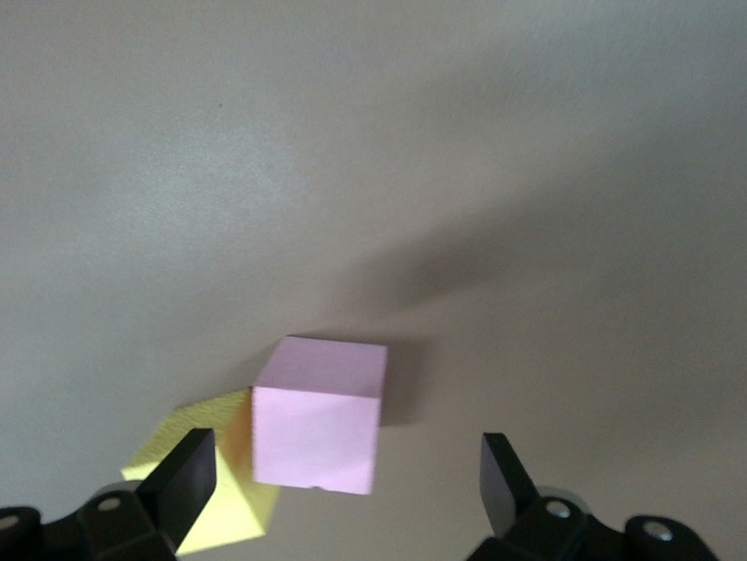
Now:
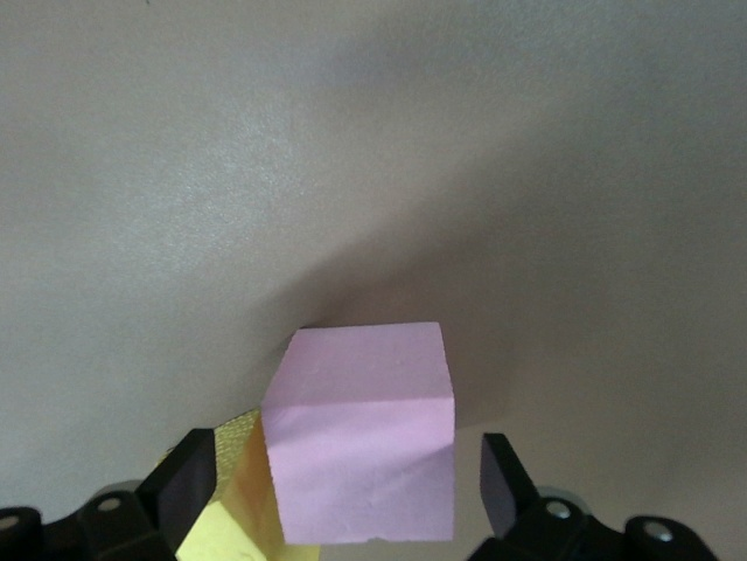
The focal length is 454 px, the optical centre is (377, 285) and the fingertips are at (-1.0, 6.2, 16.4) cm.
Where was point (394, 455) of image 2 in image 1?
[337, 432]
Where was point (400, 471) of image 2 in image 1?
[339, 443]
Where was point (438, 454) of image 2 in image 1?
[365, 434]
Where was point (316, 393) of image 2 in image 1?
[293, 383]
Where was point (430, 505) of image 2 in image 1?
[356, 469]
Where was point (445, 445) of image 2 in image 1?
[371, 430]
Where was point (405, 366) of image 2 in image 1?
[355, 373]
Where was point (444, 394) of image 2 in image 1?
[375, 396]
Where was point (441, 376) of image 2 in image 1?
[377, 384]
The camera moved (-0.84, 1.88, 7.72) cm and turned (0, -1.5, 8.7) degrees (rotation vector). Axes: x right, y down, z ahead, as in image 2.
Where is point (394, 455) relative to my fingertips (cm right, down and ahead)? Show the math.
Same point in image 1: (337, 432)
Lens distortion: small
Without the rotation = (337, 432) rotated by (0, 1.5, -8.7) degrees = (372, 435)
Disparity in x = 372 - 394 = -22 px
Pixels from centre = 372 - 377 = -5 px
Depth = (focal length × move right - pixels from centre × move ahead) / disparity = (454 × (-0.84) - (-5) × 7.72) / (-22) = (-381.36 - (-38.6)) / (-22) = -342.76 / (-22) = 15.6 cm
Right of the camera = (x - centre x) × depth / focal length = (394 - 377) × 15.6 / 454 = 0.6 cm
Down from the camera = (y - centre y) × depth / focal length = (455 - 285) × 15.6 / 454 = 5.8 cm
Offset = (right, down, depth) - fingertips = (0.6, 5.8, 15.6) - (-1.0, 6.2, 16.4) = (1.6, -0.4, -0.8) cm
Between the fingers? yes
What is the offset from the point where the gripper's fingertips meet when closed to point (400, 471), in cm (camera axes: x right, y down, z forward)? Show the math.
Same point in image 1: (339, 443)
Lens distortion: small
Without the rotation = (339, 443) rotated by (0, 1.5, -8.7) degrees = (375, 446)
Disparity in x = 375 - 400 = -25 px
Pixels from centre = 375 - 377 = -2 px
Depth = (focal length × move right - pixels from centre × move ahead) / disparity = (454 × (-0.84) - (-2) × 7.72) / (-25) = (-381.36 - (-15.44)) / (-25) = -365.92 / (-25) = 14.6 cm
Right of the camera = (x - centre x) × depth / focal length = (400 - 377) × 14.6 / 454 = 0.7 cm
Down from the camera = (y - centre y) × depth / focal length = (471 - 285) × 14.6 / 454 = 6.0 cm
Offset = (right, down, depth) - fingertips = (0.7, 6.0, 14.6) - (-1.0, 6.2, 16.4) = (1.7, -0.2, -1.8) cm
Between the fingers? yes
